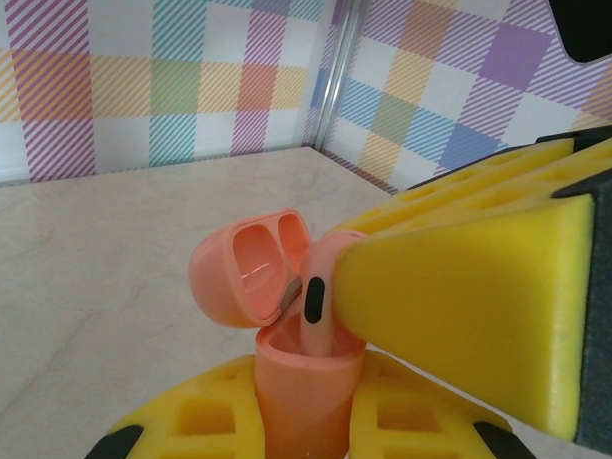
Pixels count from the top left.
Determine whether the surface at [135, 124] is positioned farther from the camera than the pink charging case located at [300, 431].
Yes.

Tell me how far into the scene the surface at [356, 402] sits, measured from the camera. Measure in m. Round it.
0.07 m.

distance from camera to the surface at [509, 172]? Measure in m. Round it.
0.09 m.

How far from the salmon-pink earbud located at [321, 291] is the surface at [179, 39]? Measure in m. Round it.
0.64 m.

